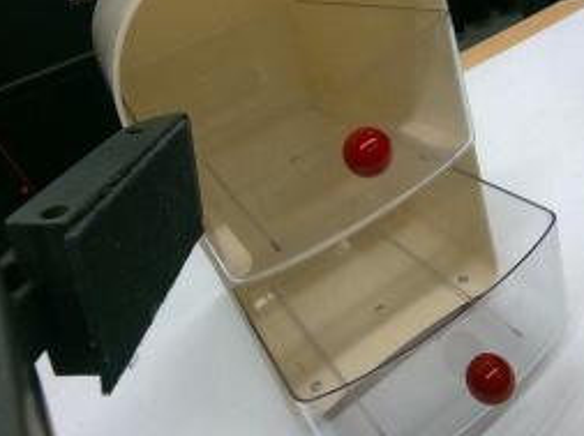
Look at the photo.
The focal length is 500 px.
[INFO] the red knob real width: 1.6 cm.
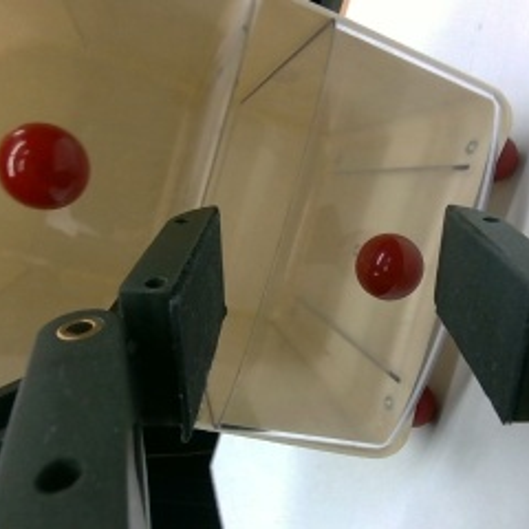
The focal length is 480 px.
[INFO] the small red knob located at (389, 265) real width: 1.7 cm.
